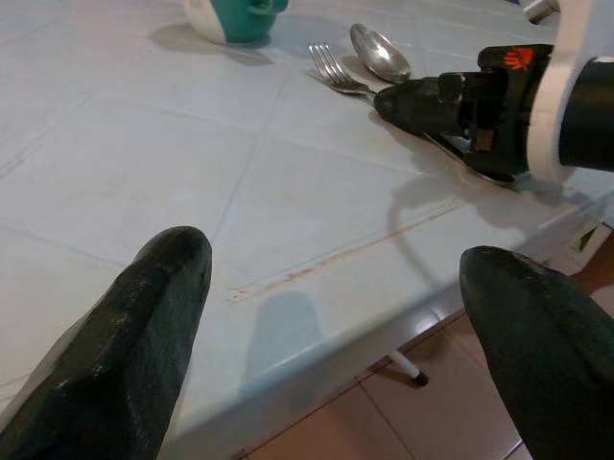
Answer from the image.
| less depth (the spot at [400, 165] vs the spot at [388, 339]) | the spot at [388, 339] |
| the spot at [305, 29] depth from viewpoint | 0.370 meters |
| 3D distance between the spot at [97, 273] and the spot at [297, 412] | 0.091 meters |
